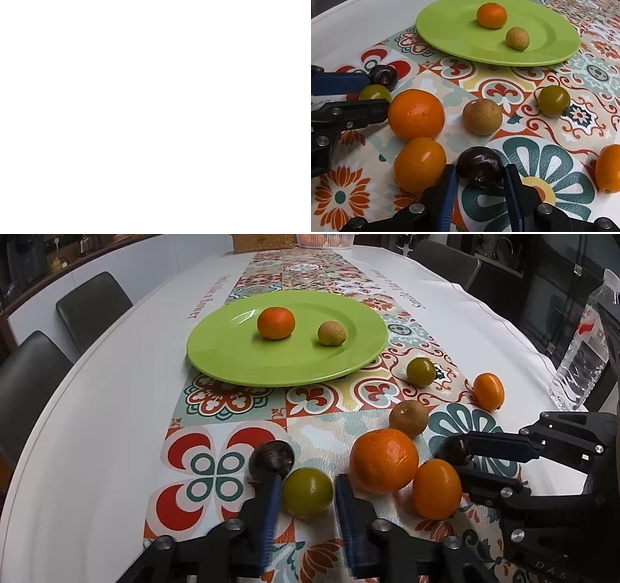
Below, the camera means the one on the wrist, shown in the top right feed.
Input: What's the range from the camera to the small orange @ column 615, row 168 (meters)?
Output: 0.116 m
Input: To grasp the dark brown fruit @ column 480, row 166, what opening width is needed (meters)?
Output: 0.028 m
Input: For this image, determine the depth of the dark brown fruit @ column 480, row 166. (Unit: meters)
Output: 0.114 m
